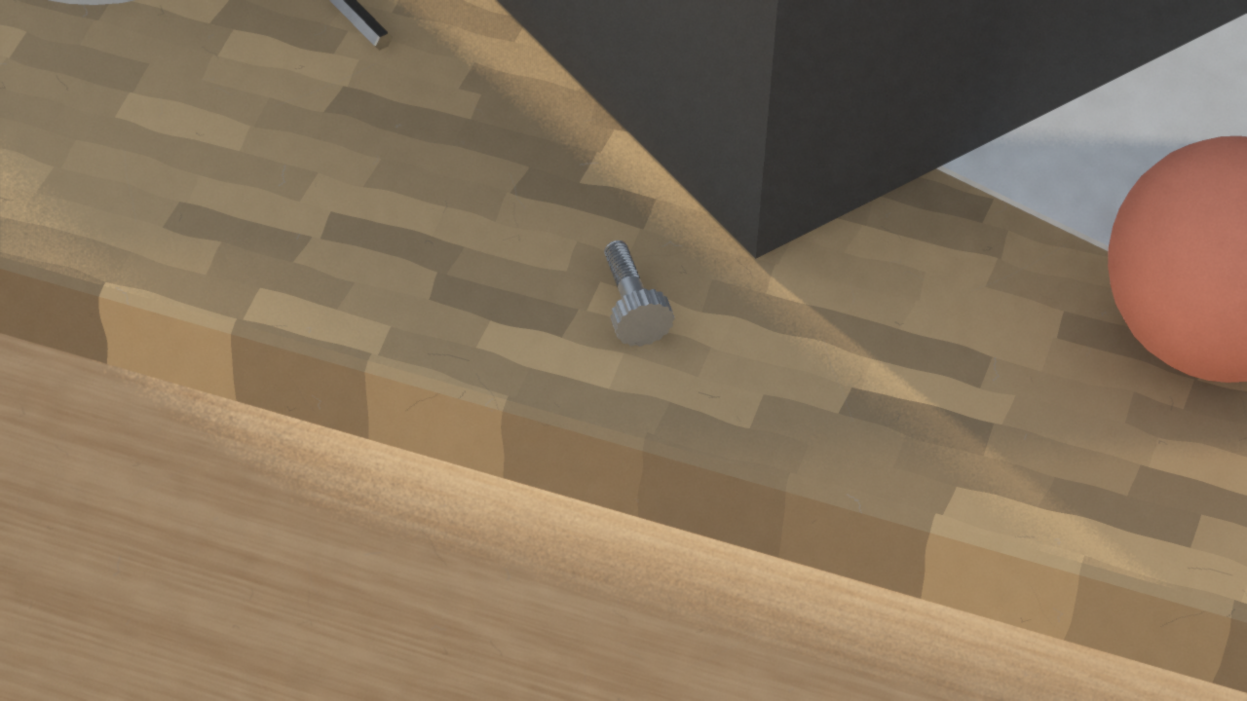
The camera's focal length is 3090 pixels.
Depth to the bolt at column 636, row 303, please. Answer in inches.
28.3
From where this photo was taken, how far away is pixel column 473, row 658? Answer in inches.
57.3
Quick one: depth of pixel column 129, row 695? Answer in inches.
56.5
Say the depth of pixel column 750, row 282. Answer in inches.
29.3
Determine whether pixel column 516, row 607 or pixel column 640, row 290 is closer to the camera.
pixel column 640, row 290
